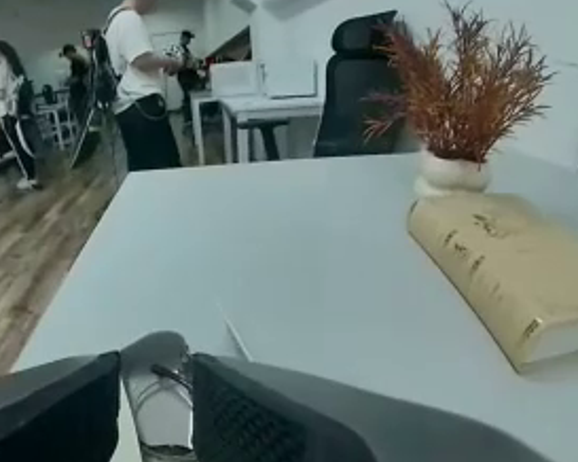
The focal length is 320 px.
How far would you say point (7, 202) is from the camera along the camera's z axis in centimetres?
213.3

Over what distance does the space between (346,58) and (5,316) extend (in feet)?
6.474

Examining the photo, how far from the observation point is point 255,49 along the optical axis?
2691mm

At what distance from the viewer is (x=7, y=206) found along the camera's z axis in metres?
2.065

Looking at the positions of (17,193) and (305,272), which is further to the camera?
(17,193)

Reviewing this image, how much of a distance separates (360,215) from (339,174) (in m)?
0.176

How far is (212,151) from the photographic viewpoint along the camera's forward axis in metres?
3.534

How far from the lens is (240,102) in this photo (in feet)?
6.277

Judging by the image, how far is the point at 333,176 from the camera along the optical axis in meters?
0.608

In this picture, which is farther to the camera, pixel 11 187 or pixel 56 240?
pixel 11 187

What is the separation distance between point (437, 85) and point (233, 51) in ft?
11.809

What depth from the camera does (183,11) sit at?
3.558 meters

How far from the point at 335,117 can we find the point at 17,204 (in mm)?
2661

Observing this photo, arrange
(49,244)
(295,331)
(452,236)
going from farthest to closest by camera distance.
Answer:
(49,244)
(452,236)
(295,331)

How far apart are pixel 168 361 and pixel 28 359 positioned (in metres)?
0.113

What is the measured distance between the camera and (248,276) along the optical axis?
1.044 ft

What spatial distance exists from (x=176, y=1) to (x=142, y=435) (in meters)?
4.734

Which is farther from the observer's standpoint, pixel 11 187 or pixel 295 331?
pixel 11 187

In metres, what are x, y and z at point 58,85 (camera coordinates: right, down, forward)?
(-2.916, -1.974, 3.190)

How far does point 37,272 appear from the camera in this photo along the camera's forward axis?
1384mm

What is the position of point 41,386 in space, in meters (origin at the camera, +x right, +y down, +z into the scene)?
(-0.059, 0.043, 0.061)

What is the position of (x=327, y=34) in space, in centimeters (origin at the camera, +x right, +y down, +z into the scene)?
(29.2, -112.4, 177.9)

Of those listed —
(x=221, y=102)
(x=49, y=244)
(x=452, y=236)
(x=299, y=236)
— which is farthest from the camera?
(x=221, y=102)
